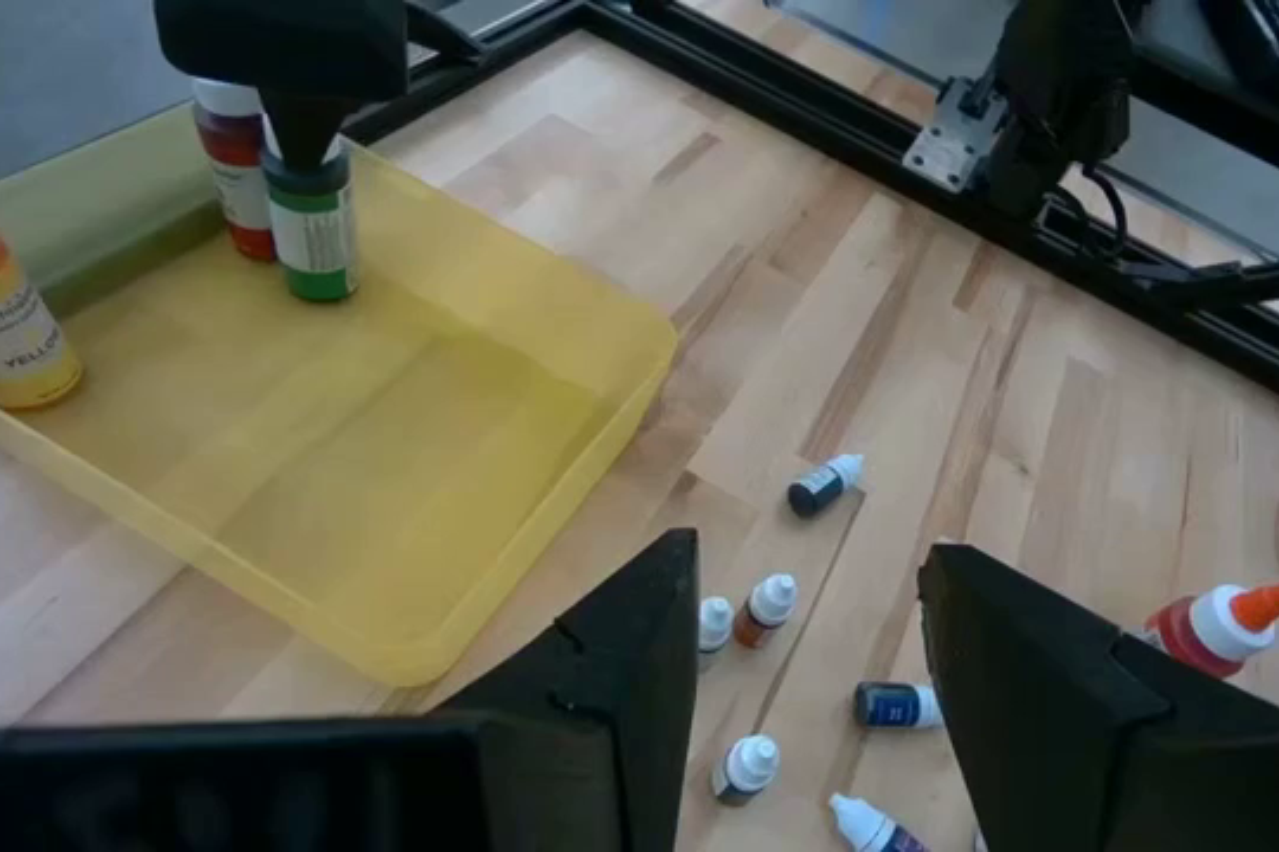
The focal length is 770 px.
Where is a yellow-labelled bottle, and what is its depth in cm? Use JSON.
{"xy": [29, 356], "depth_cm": 29.6}
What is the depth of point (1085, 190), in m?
0.646
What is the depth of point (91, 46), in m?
1.689
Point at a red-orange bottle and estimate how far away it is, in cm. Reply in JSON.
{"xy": [1213, 628], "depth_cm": 30.0}
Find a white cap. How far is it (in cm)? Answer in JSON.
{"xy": [773, 599], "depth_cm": 31.3}
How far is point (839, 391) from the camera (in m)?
0.447
